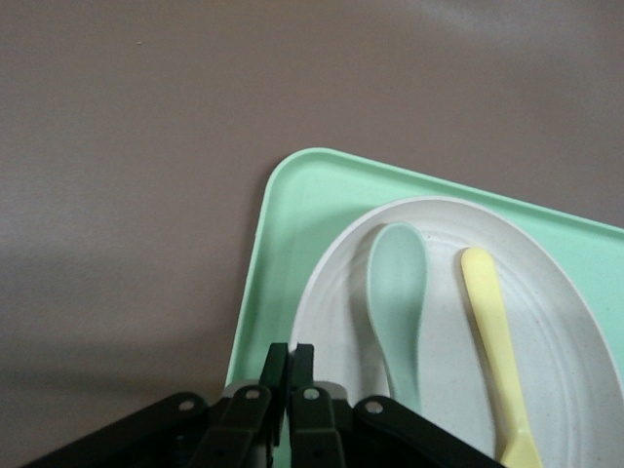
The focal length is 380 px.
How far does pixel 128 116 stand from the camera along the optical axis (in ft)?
0.71

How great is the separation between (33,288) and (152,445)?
0.484 ft

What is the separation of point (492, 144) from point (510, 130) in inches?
0.81

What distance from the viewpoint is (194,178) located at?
0.730 feet

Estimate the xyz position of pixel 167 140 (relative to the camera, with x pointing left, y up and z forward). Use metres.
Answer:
(0.087, 0.057, 0.221)

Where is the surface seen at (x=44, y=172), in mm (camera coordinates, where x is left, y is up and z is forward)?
(147, 36, 204)

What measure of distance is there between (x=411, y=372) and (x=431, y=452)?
7.9 centimetres

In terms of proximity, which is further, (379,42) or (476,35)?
(476,35)

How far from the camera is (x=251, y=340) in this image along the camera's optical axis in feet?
0.71

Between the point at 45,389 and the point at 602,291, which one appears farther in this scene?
the point at 602,291

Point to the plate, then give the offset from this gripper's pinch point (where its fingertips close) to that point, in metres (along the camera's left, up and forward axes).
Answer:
(575, 332), offset (-0.147, 0.013, 0.032)

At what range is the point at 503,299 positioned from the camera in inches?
7.86

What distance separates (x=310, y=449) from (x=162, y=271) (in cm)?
15.4

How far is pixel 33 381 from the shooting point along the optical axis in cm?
19.3

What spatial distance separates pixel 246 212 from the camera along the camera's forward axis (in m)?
0.23

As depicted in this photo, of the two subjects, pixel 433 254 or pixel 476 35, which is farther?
pixel 476 35

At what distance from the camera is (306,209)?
233 millimetres

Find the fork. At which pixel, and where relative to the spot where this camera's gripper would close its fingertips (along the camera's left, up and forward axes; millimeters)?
(492, 332), offset (-101, 14, 27)

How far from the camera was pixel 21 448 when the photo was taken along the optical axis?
0.19 metres
